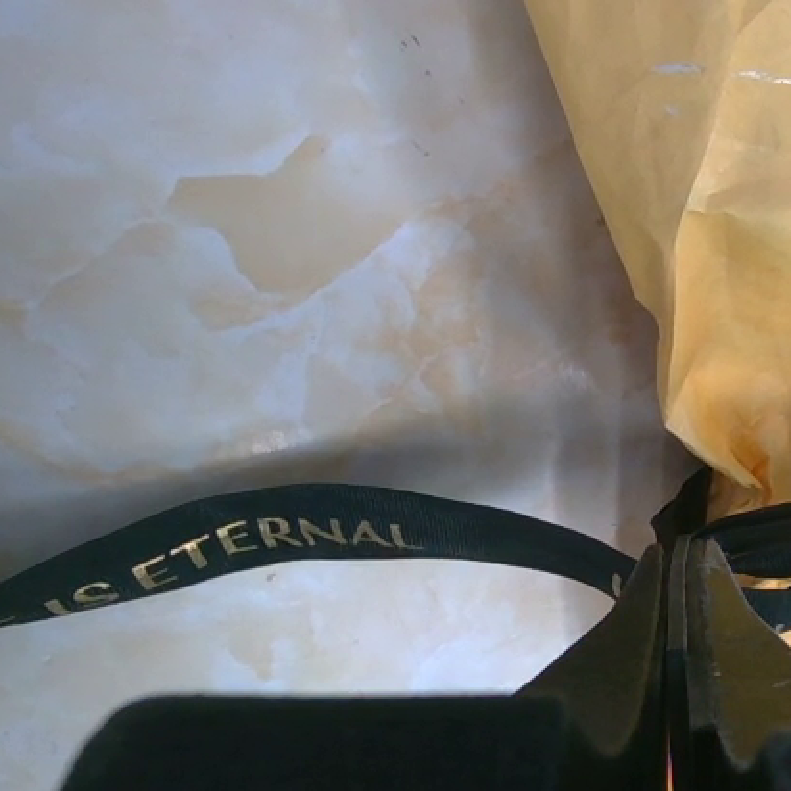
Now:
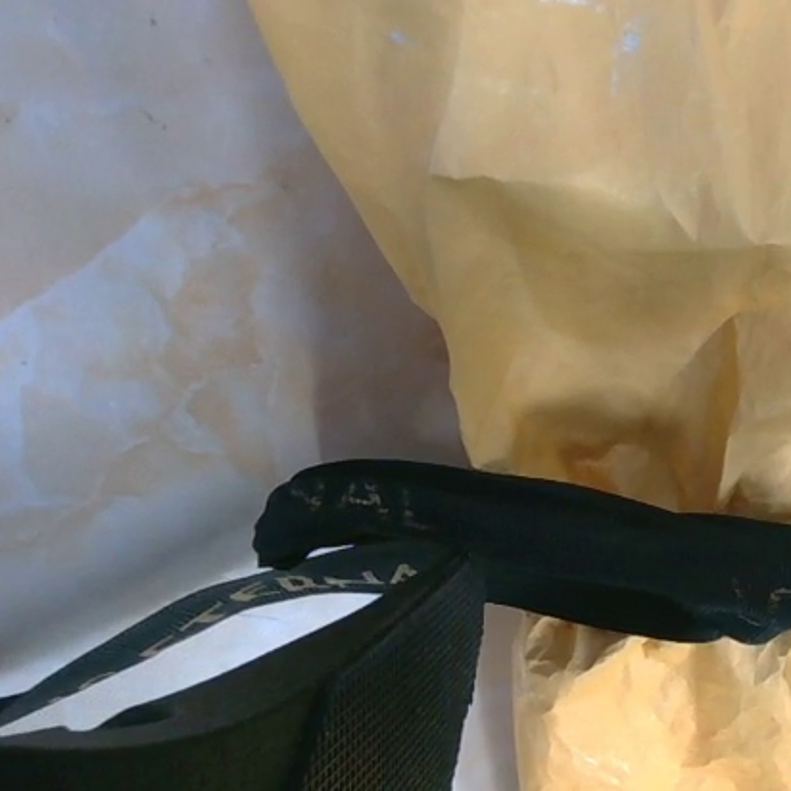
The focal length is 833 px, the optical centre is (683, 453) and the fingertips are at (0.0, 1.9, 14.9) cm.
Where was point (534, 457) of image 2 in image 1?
[707, 425]
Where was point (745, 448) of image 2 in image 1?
out of view
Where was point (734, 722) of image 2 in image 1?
out of view
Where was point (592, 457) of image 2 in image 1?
[749, 425]
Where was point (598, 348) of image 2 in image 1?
[768, 336]
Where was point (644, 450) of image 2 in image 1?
[789, 418]
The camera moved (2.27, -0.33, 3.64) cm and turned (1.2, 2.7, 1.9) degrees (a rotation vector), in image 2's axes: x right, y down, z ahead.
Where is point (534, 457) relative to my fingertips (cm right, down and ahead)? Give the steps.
Same point in image 1: (707, 425)
Lens distortion: small
With the camera's turn undone = (707, 425) rotated by (-1.2, -2.7, -1.9) degrees = (667, 442)
Shift in x = 667 - 534 = 133 px
Pixels from centre = 667 - 683 = -16 px
Depth = (focal length × move right - pixels from centre × move ahead) / shift = (833 × 2.27 - (-16) × 3.64) / 133 = (1890.91 - (-58.24)) / 133 = 1949.15 / 133 = 14.7 cm
Right of the camera = (x - centre x) × depth / focal length = (534 - 683) × 14.7 / 833 = -2.6 cm
Down from the camera = (y - centre y) × depth / focal length = (457 - 453) × 14.7 / 833 = 0.1 cm
From the fingertips = (right, down, depth) - fingertips = (-2.6, 0.1, 14.7) - (0.0, 1.9, 14.9) = (-2.6, -1.8, -0.2) cm
If I closed now, would that point be between the fingertips? maybe
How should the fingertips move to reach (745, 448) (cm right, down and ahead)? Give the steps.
Same point in image 1: out of view, so can't triangulate
Depth by eye ≈ 14.9 cm
Right of the camera = (x - centre x) × depth / focal length = (745 - 683) × 14.9 / 833 = 1.1 cm
Down from the camera = (y - centre y) × depth / focal length = (448 - 453) × 14.9 / 833 = -0.1 cm
From the fingertips = (right, down, depth) - fingertips = (1.1, -0.1, 14.9) - (0.0, 1.9, 14.9) = (1.1, -2.0, 0.0) cm
If I closed now, would that point be between the fingertips? no
